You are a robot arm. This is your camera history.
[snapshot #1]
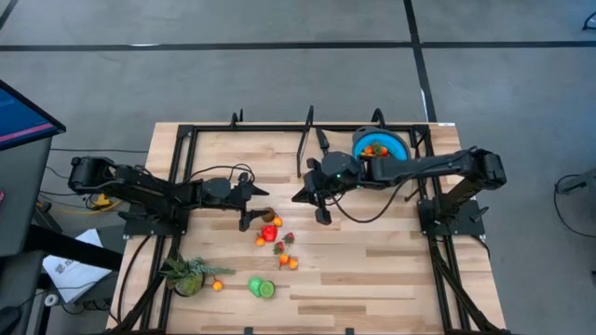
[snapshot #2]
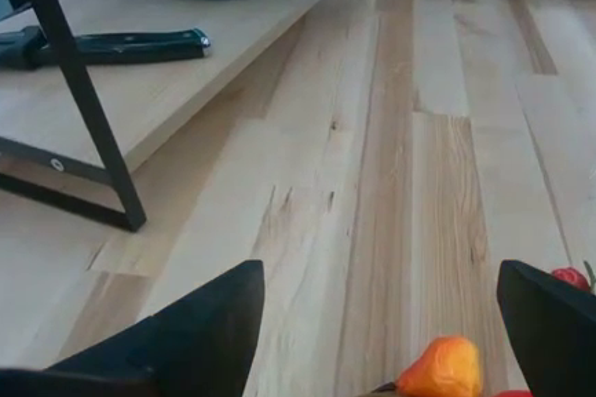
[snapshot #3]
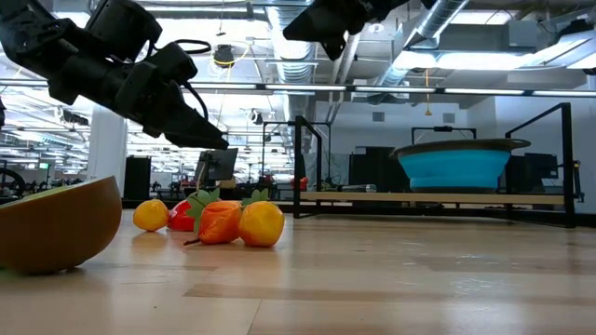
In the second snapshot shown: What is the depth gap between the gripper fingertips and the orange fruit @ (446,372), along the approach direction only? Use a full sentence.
Along the tool axis, the orange fruit @ (446,372) sits beyond the tool tip by 4.4 centimetres.
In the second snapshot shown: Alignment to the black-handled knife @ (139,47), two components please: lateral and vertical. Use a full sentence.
Aiming the tool tip at the black-handled knife @ (139,47) without moving forward requires 15.0 centimetres left and 5.1 centimetres up.
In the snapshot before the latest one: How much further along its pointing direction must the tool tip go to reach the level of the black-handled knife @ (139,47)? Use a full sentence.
Looking down the gripper's axis, the fingertips are behind the black-handled knife @ (139,47) by 21.5 centimetres.
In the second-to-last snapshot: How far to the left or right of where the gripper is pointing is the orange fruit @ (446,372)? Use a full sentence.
With respect to the gripper tips, the lateral displacement of the orange fruit @ (446,372) is 2.8 centimetres right.
